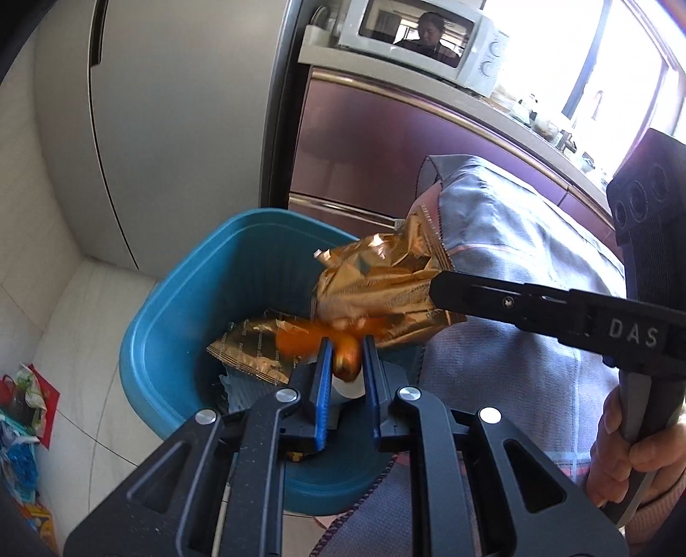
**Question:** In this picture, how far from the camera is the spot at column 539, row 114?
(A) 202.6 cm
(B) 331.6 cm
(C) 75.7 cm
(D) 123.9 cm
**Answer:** (C)

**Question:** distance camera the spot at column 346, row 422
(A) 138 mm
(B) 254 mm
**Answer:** (B)

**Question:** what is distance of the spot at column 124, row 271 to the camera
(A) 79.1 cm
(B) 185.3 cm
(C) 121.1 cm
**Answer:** (A)

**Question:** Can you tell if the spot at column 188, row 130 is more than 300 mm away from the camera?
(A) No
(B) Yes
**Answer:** (B)

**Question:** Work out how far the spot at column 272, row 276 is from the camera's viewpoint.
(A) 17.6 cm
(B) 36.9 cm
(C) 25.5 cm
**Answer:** (C)

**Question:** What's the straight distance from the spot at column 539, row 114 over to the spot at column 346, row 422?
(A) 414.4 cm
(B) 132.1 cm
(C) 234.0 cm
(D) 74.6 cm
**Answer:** (B)

